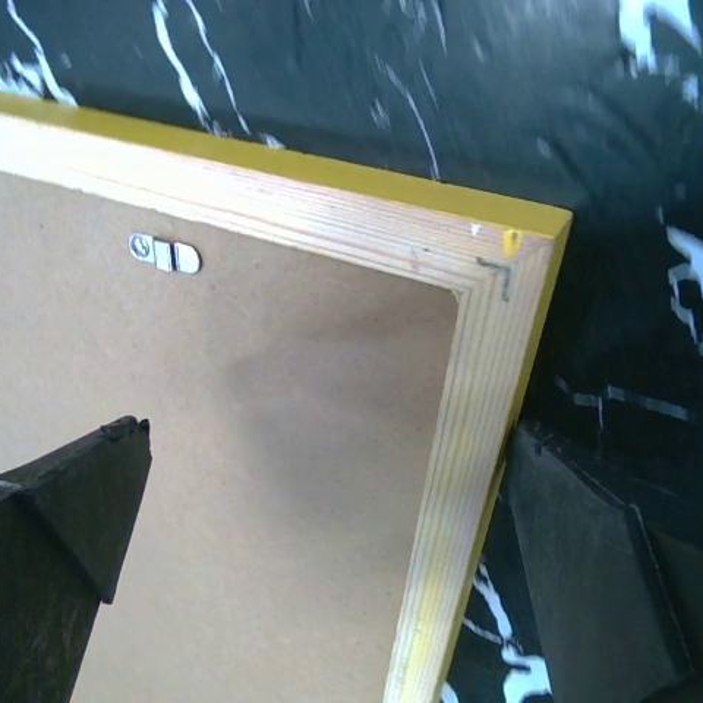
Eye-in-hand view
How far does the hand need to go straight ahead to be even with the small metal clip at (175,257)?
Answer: 4.8 cm
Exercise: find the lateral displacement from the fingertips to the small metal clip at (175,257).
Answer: 4.0 cm left
